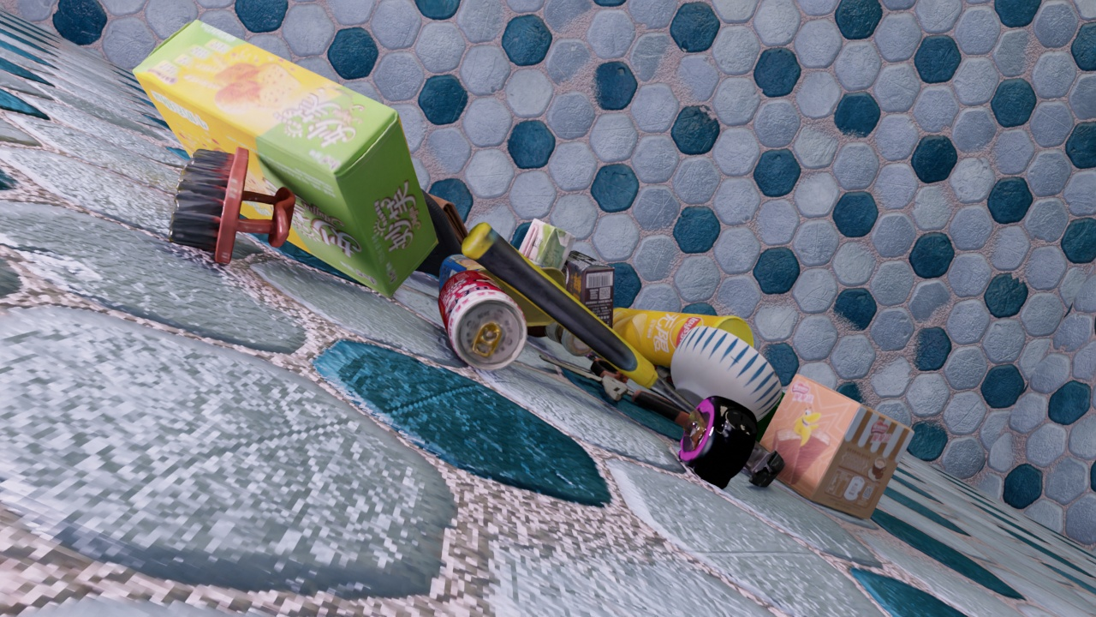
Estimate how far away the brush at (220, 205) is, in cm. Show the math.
Opposite edges: (174, 205), (294, 205)
Physical span across the view ≈ 7.6 cm
Span in pixels = 294 - 174 = 120 px
Focal length ≈ 790 px
Distance from the camera = focal length · physical span / span in pixels = 790 · 7.6 / 120 = 50.0 cm
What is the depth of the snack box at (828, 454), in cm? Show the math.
Opposite edges: (771, 419), (890, 479)
Physical span across the view ≈ 12.4 cm
Span in pixels = √((890 - 771)² + (479 - 419)²) = 133 px
Distance from the camera = focal length · physical span / span in pixels = 790 · 12.4 / 133 = 73.7 cm
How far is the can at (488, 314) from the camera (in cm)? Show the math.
Opposite edges: (480, 274), (480, 369)
Physical span across the view ≈ 7.1 cm
Span in pixels = 369 - 274 = 95 px
Distance from the camera = focal length · physical span / span in pixels = 790 · 7.1 / 95 = 59.0 cm
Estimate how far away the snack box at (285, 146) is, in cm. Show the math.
Opposite edges: (177, 31), (430, 252)
Physical span across the view ≈ 26.5 cm
Span in pixels = √((430 - 177)² + (252 - 31)²) = 336 px
Distance from the camera = focal length · physical span / span in pixels = 790 · 26.5 / 336 = 62.3 cm
